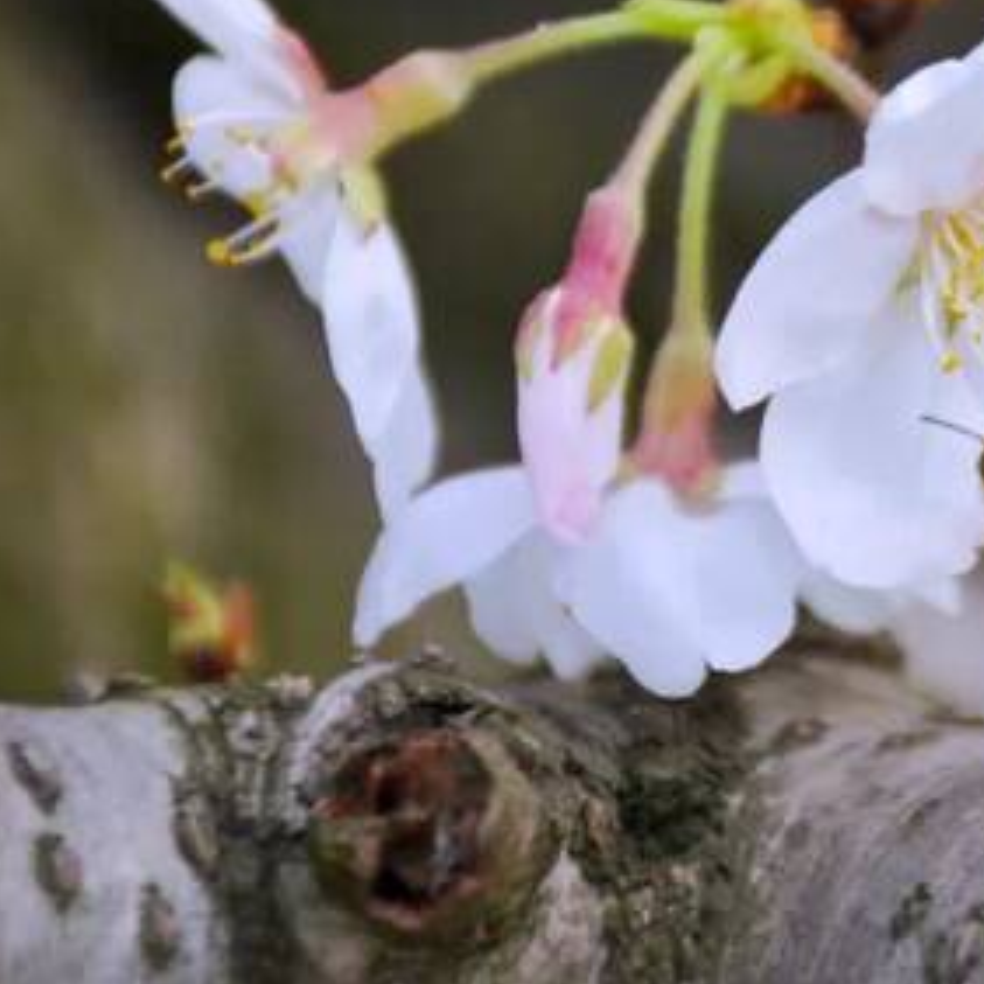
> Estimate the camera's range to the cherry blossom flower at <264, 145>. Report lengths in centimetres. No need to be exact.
20 centimetres.
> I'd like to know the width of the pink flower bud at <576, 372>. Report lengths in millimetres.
5 millimetres.
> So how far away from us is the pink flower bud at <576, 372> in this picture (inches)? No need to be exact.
8 inches.
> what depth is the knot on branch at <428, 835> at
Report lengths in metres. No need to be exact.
0.18 metres.
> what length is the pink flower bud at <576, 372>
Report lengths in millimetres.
15 millimetres.
